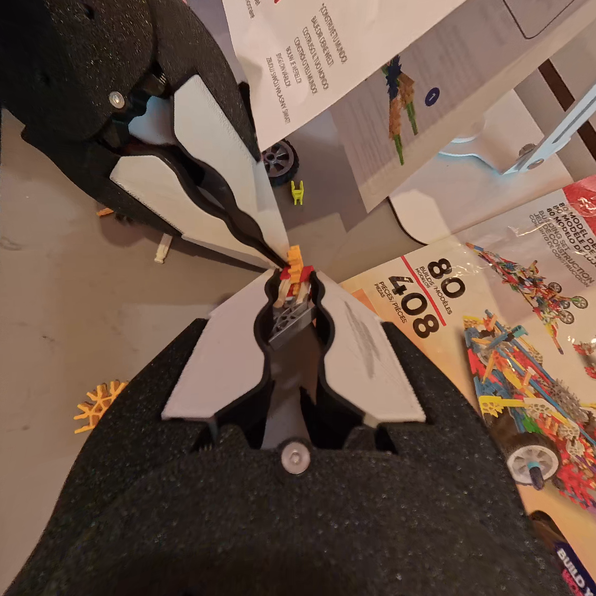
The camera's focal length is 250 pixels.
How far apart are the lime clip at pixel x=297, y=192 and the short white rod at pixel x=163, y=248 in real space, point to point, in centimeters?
Best guess: 11.0 cm.

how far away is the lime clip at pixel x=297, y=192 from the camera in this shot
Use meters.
Estimated at 0.198 m.

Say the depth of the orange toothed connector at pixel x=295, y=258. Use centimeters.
15.2 cm.

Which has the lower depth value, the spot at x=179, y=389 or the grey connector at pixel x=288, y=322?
The spot at x=179, y=389 sits closer.

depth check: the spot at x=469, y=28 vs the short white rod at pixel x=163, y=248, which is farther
The short white rod at pixel x=163, y=248, it's more distant.

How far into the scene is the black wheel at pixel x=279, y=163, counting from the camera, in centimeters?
Estimated at 20.5 cm.

